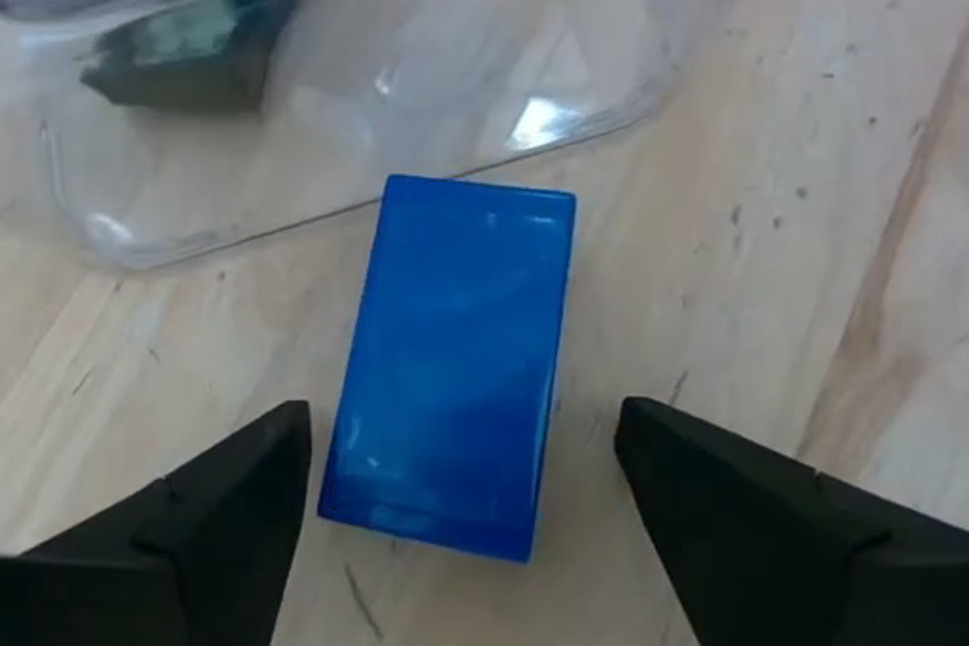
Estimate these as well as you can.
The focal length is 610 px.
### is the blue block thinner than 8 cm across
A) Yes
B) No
A

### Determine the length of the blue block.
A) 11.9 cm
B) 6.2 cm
B

